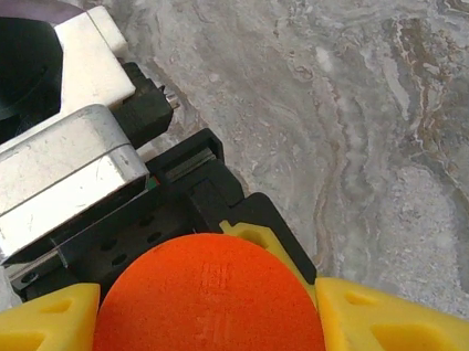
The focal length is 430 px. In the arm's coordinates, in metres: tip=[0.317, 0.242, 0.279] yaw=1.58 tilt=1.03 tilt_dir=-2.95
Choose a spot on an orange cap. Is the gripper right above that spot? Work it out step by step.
Orange cap: pixel (206, 321)
Spot straight below the gripper: (206, 302)
Error right in the picture ≈ 0.002 m
Error up in the picture ≈ -0.006 m
Picture right, in the arm's axes = (cos(yaw), sin(yaw)) = (cos(1.58), sin(1.58)) = (-0.009, 1.000)
Picture up, in the arm's axes = (-sin(yaw), cos(yaw)) = (-1.000, -0.009)
Move = error right * picture right + error up * picture up = 0.002 * (-0.009, 1.000) + (-0.006) * (-1.000, -0.009) = (0.006, 0.002) m
New position = tip + move = (0.317, 0.242) + (0.006, 0.002) = (0.323, 0.244) m
Distance to move = sqrt(0.006^2 + 0.002^2) = 0.006 m
Lined up (within 0.02 m)? 0.006 < 0.02, so yes
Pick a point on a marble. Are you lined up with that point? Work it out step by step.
Marble: pixel (351, 23)
Spot straight below the gripper: (206, 302)
Error right in the picture ≈ 0.085 m
Error up in the picture ≈ 0.313 m
Picture right, in the arm's axes = (cos(yaw), sin(yaw)) = (cos(1.58), sin(1.58)) = (-0.009, 1.000)
Picture up, in the arm's axes = (-sin(yaw), cos(yaw)) = (-1.000, -0.009)
Move = error right * picture right + error up * picture up = 0.085 * (-0.009, 1.000) + 0.313 * (-1.000, -0.009) = (-0.314, 0.082) m
New position = tip + move = (0.317, 0.242) + (-0.314, 0.082) = (0.003, 0.324) m
Distance to move = sqrt((-0.314)^2 + 0.082^2) = 0.325 m
Lined up (within 0.02 m)? 0.325 >= 0.02, so no
